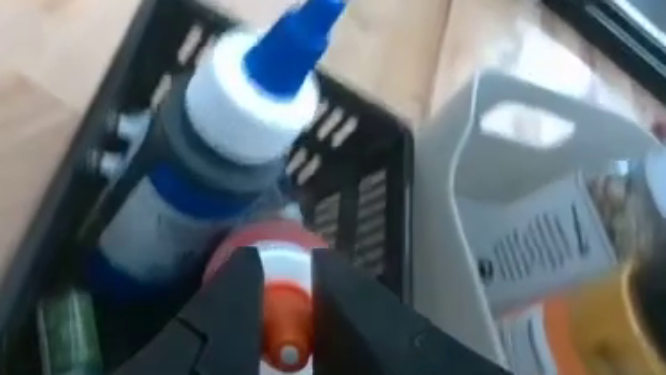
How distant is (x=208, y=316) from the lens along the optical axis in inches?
2.93

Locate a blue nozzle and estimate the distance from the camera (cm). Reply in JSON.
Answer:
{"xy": [290, 52], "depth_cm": 11.5}

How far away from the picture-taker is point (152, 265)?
0.487 feet

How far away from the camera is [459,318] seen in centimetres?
20.5

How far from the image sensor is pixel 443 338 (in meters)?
0.072

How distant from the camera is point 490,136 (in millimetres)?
273

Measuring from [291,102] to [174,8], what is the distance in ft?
0.285

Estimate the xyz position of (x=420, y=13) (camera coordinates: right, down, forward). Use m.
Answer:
(0.058, -0.120, 0.409)

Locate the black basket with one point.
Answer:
[47,259]

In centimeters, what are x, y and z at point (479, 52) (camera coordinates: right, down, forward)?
(10.2, -9.6, 43.1)

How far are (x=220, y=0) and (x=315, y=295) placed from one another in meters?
0.233

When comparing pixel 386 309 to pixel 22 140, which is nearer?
pixel 386 309

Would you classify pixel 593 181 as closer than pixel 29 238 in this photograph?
No

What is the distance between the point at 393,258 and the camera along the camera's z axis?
7.44 inches

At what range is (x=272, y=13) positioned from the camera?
1.013ft

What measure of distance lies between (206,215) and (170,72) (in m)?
0.086

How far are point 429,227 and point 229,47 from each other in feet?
0.395

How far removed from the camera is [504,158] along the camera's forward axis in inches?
11.52

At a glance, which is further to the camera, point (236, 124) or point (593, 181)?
point (593, 181)
